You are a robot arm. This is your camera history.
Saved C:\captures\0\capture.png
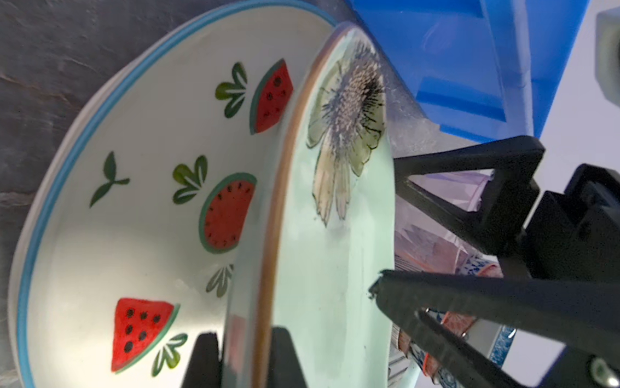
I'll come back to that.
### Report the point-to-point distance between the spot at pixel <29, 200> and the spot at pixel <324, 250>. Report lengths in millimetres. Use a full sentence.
From the spot at pixel <29, 200> to the spot at pixel <324, 250> it is 116 millimeters.

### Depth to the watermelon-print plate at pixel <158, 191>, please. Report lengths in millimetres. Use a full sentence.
From the look of it, the watermelon-print plate at pixel <158, 191> is 139 millimeters from the camera.

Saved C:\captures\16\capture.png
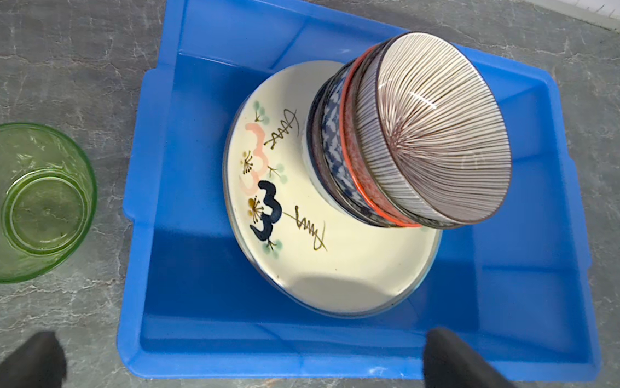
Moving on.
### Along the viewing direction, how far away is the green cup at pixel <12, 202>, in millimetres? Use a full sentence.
The distance from the camera to the green cup at pixel <12, 202> comes out to 246 millimeters.

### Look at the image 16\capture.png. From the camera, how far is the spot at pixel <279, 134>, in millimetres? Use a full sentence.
The spot at pixel <279, 134> has a depth from the camera of 321 millimeters.

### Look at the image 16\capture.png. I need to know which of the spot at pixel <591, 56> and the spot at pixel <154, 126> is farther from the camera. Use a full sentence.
Of the spot at pixel <591, 56> and the spot at pixel <154, 126>, the one with the larger depth is the spot at pixel <591, 56>.

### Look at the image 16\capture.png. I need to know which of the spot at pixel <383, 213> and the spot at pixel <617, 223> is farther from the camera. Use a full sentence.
In terms of distance to the camera, between the spot at pixel <383, 213> and the spot at pixel <617, 223> the larger belongs to the spot at pixel <617, 223>.

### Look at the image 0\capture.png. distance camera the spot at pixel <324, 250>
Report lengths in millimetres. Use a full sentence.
The spot at pixel <324, 250> lies at roughly 163 millimeters from the camera.

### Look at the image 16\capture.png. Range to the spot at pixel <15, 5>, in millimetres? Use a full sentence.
The depth of the spot at pixel <15, 5> is 259 millimeters.

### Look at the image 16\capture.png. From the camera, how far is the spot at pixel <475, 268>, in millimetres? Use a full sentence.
The range from the camera to the spot at pixel <475, 268> is 439 millimeters.

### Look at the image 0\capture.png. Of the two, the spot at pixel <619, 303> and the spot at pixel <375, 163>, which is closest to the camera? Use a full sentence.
In the comparison between the spot at pixel <619, 303> and the spot at pixel <375, 163>, the closer to the camera is the spot at pixel <619, 303>.

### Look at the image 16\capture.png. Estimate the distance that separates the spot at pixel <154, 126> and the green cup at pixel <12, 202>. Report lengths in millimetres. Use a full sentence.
distance from the spot at pixel <154, 126> to the green cup at pixel <12, 202> is roughly 142 millimeters

